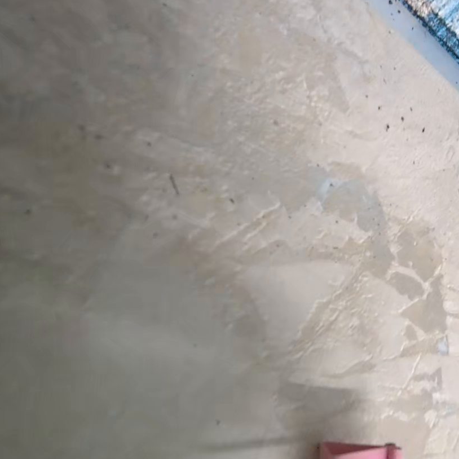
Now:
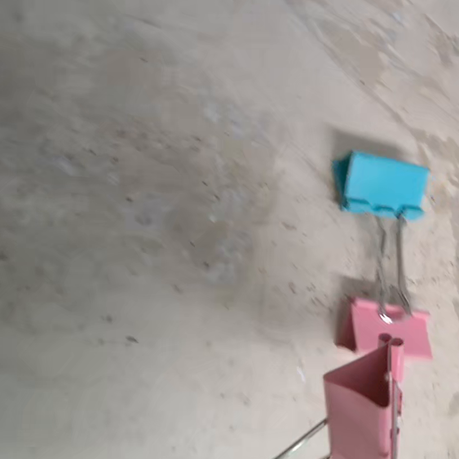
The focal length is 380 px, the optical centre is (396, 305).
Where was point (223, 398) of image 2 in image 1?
out of view
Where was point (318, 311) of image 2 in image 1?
out of view
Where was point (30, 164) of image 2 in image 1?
out of view
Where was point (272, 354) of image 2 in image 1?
out of view
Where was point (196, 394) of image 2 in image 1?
out of view
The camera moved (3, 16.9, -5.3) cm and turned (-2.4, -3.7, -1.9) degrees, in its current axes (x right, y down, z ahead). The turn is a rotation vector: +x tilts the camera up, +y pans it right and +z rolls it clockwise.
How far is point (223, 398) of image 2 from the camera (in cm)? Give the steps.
In image 1: out of view, so can't triangulate
Depth by eye ≈ 15.4 cm
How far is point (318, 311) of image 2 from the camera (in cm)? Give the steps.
In image 1: out of view, so can't triangulate
Depth by eye ≈ 18.2 cm
